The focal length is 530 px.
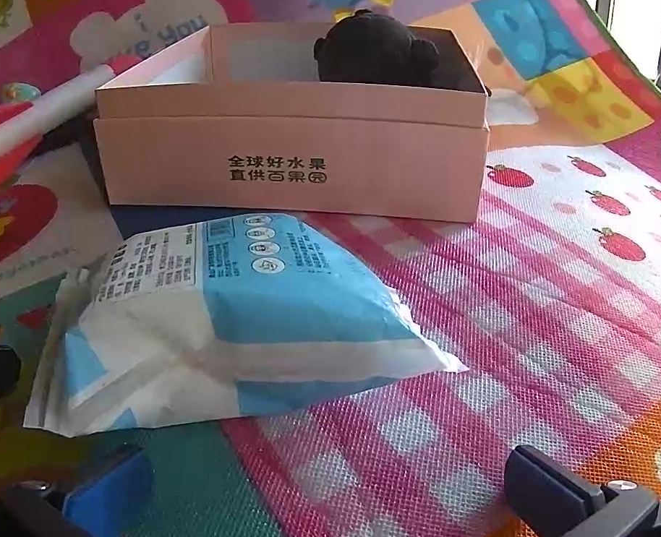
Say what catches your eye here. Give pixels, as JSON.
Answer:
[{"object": "tissue pack", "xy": [240, 322]}]

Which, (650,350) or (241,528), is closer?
(241,528)

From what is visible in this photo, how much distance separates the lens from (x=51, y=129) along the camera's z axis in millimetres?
362

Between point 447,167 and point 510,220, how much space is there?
49mm

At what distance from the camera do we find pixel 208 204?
0.279 m

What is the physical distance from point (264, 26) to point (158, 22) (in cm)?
12.4

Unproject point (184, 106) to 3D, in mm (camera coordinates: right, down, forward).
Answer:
(-71, -80, 250)

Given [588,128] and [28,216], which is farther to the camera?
[588,128]

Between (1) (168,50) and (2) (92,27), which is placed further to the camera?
(2) (92,27)

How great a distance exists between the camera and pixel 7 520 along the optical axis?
0.071 m

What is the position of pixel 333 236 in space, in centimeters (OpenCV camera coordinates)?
(0.2, -1.5, 25.6)

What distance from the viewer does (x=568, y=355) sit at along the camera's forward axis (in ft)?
0.620

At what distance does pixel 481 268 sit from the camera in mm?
234

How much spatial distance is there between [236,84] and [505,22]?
368 mm

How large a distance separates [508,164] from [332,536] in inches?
10.90

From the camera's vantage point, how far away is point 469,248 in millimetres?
248

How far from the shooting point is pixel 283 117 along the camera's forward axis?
9.76 inches

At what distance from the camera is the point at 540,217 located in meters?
0.278
